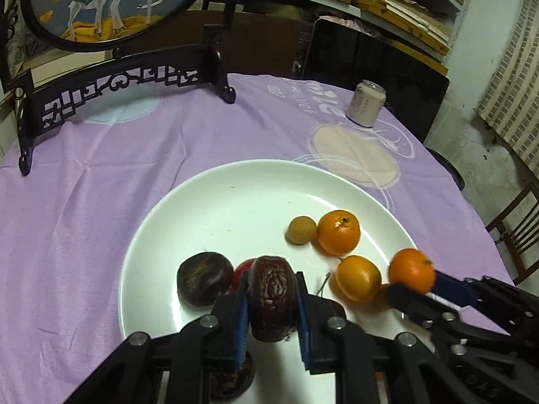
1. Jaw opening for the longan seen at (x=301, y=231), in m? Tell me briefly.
Edge to edge, the longan seen at (x=301, y=231) spans 0.026 m.
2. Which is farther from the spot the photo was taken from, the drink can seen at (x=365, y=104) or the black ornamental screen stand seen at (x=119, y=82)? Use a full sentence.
Given the drink can seen at (x=365, y=104) and the black ornamental screen stand seen at (x=119, y=82), the farther one from the lens is the drink can.
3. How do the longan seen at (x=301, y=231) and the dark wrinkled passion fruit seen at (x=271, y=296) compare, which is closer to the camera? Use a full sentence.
Looking at the longan seen at (x=301, y=231) and the dark wrinkled passion fruit seen at (x=271, y=296), what sits nearer the lens is the dark wrinkled passion fruit.
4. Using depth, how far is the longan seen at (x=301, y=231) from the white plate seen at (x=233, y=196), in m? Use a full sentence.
distance from the longan seen at (x=301, y=231) to the white plate seen at (x=233, y=196) is roughly 0.070 m
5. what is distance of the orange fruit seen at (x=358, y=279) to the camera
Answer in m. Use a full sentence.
From the viewpoint of this photo, the orange fruit seen at (x=358, y=279) is 0.167 m away.
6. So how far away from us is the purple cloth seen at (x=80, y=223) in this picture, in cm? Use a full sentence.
The z-distance from the camera to the purple cloth seen at (x=80, y=223) is 17.3 cm.
